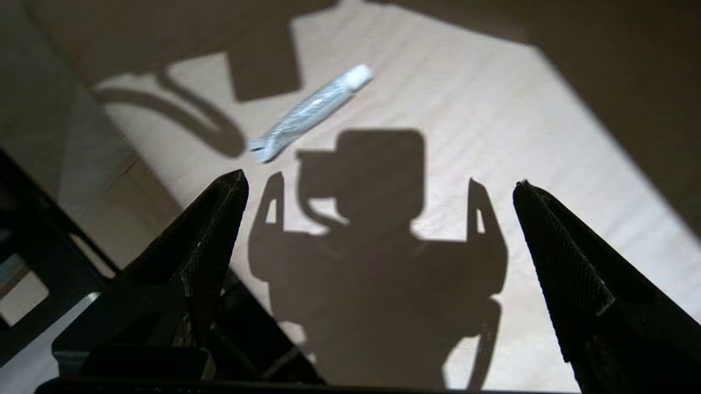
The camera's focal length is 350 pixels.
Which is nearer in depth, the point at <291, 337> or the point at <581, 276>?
That's the point at <581, 276>.

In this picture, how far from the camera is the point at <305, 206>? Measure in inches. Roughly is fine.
Somewhere near 8 inches.

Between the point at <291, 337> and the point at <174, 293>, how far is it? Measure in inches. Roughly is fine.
roughly 6 inches

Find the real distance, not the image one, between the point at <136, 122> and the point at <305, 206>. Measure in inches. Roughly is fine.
About 4 inches apart.

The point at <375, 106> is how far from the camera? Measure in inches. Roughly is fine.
Its depth is about 8 inches.

